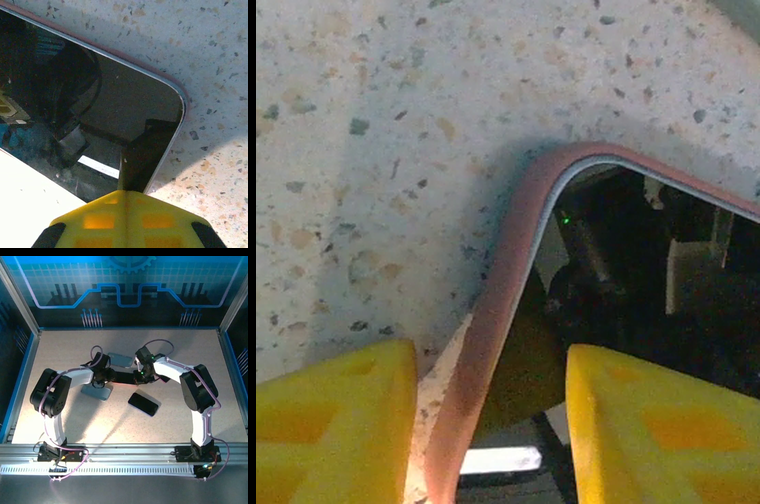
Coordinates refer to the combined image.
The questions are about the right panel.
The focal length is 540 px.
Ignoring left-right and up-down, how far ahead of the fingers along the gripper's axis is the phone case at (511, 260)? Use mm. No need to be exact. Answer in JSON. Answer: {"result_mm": 7}
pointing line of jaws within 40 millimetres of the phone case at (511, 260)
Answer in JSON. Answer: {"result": true}
